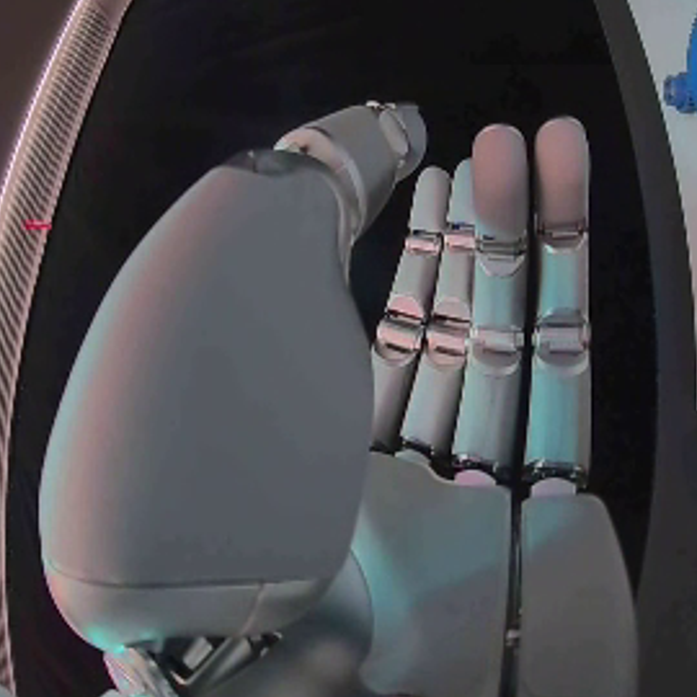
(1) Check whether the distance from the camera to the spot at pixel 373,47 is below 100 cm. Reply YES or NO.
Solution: YES.
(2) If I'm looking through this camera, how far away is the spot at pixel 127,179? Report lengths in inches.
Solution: 34.9 in.
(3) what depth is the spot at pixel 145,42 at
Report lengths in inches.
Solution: 36.6 in.
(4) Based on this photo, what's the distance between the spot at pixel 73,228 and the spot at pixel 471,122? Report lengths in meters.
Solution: 1.285 m.
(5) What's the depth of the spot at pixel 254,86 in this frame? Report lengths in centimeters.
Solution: 74.6 cm.
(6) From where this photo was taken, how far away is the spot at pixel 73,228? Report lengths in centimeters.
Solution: 97.6 cm.
